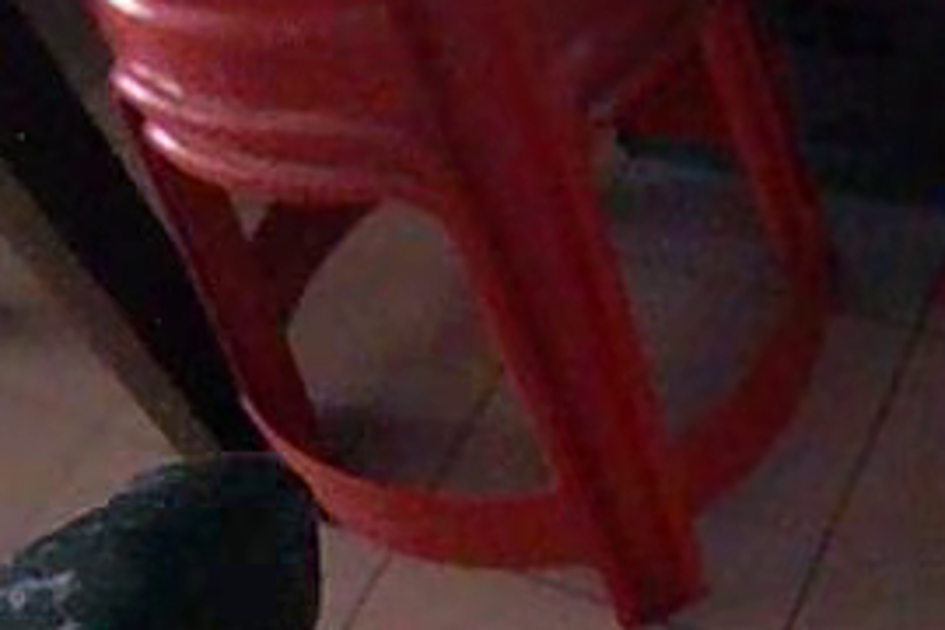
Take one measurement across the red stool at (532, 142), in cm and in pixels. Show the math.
Physical span ~ 34.1 cm
Edge pixels: (184, 250), (772, 68)
Span in pixels = sqrt((772 - 184)**2 + (250 - 68)**2) = 616 px
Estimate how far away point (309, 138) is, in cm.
60.5
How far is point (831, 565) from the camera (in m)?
0.901
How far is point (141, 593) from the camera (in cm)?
7.5
